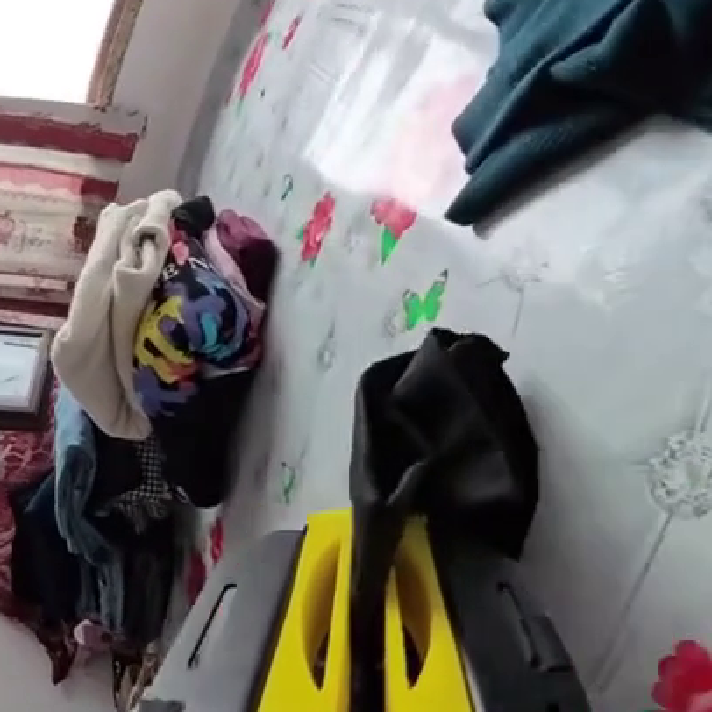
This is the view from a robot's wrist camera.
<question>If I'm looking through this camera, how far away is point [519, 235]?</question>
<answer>322 millimeters</answer>
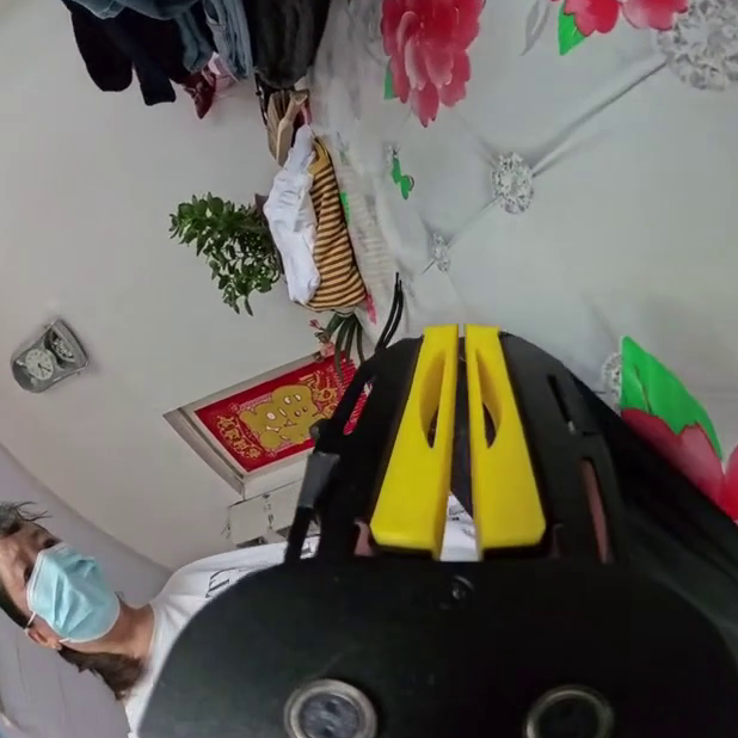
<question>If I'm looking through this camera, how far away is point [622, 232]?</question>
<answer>112 millimeters</answer>
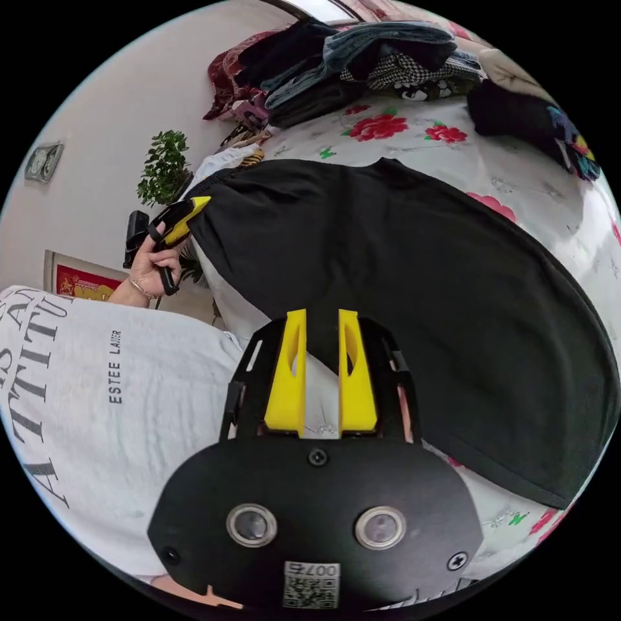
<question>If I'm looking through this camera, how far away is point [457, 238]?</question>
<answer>211 millimeters</answer>
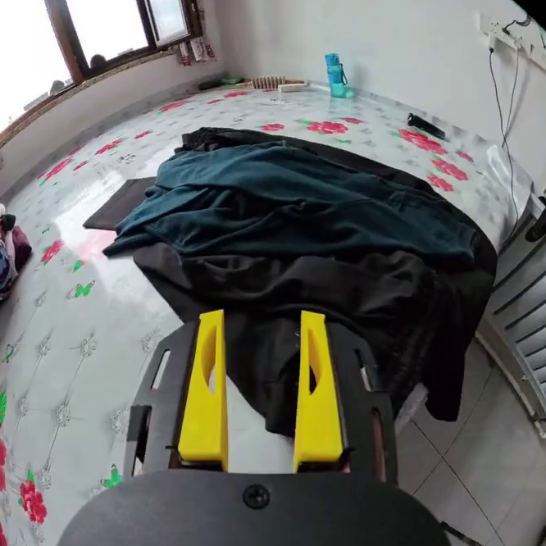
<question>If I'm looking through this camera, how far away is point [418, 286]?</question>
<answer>273 millimeters</answer>
